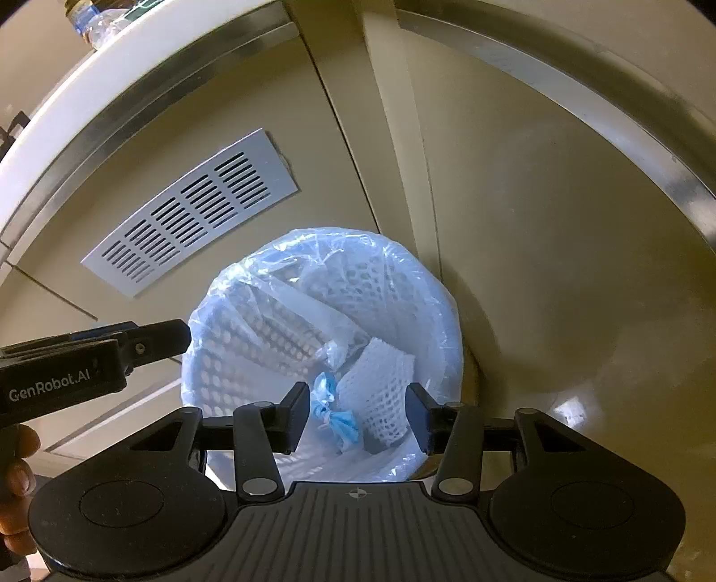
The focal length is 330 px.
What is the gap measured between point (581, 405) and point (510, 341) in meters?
0.096

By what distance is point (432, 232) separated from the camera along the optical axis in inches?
13.20

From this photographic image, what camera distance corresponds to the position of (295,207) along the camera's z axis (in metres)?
0.326

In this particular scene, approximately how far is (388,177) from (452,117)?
17.9cm

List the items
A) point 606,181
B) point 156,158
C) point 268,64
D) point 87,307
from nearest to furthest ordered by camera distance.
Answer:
1. point 606,181
2. point 268,64
3. point 156,158
4. point 87,307

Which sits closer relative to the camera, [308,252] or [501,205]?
[501,205]

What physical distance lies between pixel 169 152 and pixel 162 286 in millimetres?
167

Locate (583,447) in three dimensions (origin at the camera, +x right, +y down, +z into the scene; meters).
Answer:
(0.055, 0.033, 0.062)

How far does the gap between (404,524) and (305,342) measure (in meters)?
0.359

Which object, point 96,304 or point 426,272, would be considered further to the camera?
point 96,304

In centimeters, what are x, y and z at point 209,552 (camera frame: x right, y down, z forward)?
(-2.3, 3.8, 3.9)

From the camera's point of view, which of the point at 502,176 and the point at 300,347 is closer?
the point at 502,176

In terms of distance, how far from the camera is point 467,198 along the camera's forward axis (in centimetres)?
20.6

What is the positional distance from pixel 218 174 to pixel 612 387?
31.8cm

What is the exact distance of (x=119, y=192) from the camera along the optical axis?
22.6 centimetres

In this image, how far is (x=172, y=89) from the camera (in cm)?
17.9

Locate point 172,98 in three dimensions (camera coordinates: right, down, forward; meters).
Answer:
(-0.135, -0.157, 0.185)

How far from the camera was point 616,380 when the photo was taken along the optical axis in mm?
115

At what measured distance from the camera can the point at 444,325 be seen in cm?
23.7

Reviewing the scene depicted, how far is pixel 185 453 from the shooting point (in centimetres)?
6.4

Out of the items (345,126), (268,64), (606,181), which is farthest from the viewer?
(345,126)

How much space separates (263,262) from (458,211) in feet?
0.610

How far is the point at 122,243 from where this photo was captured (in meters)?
0.267
